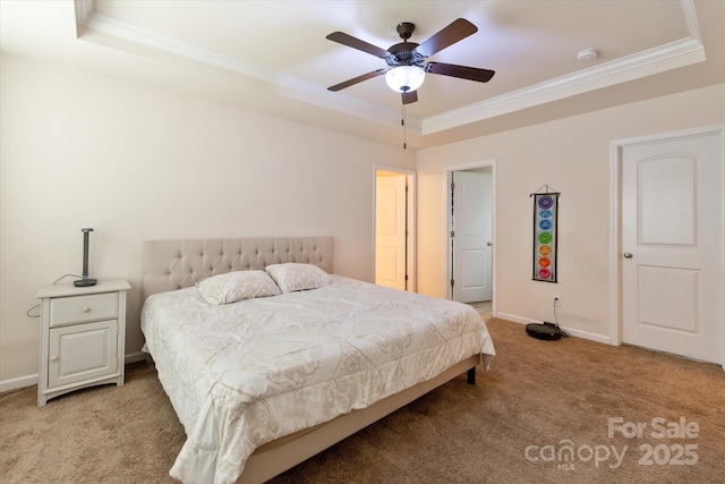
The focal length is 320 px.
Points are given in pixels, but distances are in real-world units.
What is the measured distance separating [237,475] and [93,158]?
2.77 metres

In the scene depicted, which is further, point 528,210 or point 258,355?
point 528,210

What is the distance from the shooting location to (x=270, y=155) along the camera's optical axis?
3.64 metres

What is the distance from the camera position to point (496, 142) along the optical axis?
429 centimetres

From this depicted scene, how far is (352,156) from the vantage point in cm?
439

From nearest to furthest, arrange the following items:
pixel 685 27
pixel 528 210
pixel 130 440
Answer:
pixel 130 440, pixel 685 27, pixel 528 210

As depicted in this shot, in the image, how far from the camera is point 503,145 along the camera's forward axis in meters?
4.21

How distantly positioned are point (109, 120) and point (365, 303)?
2.64 m

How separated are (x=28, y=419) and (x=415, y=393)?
2422 millimetres

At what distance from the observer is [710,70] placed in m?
2.55

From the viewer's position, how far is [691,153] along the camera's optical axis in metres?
2.97

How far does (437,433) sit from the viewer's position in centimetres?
193

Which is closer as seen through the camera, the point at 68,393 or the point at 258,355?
the point at 258,355

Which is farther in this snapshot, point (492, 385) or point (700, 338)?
point (700, 338)

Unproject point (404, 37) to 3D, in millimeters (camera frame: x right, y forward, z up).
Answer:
(306, 2324, 1466)

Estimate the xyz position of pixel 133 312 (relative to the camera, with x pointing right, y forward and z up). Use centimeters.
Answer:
(-204, 288, -62)

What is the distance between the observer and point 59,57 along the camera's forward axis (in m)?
2.41

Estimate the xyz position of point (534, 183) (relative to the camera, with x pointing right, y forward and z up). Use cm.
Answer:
(210, 396, 72)

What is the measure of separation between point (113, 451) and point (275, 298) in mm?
1328

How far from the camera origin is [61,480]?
155 cm

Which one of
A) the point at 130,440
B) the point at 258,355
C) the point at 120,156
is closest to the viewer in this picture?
the point at 258,355

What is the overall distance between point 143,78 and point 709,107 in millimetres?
4917

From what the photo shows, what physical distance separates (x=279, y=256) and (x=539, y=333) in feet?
9.84
